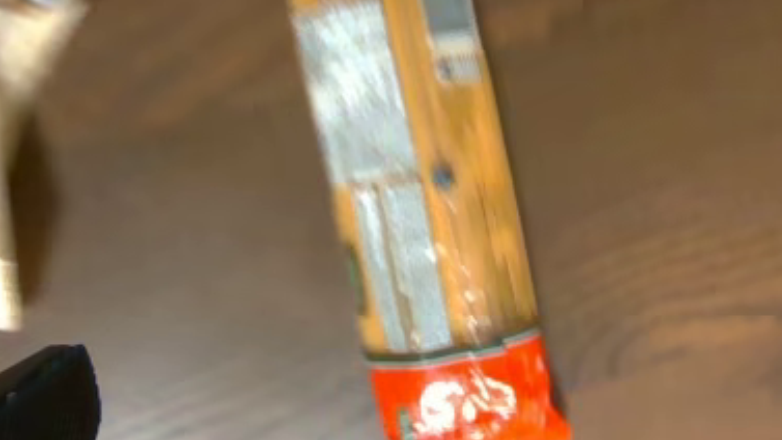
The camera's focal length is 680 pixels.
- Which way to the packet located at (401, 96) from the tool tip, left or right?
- Left.
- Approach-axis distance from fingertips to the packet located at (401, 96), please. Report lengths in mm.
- 205 mm.
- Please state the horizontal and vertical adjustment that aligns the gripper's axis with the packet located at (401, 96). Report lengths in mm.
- 20 mm to the left, then 27 mm down.
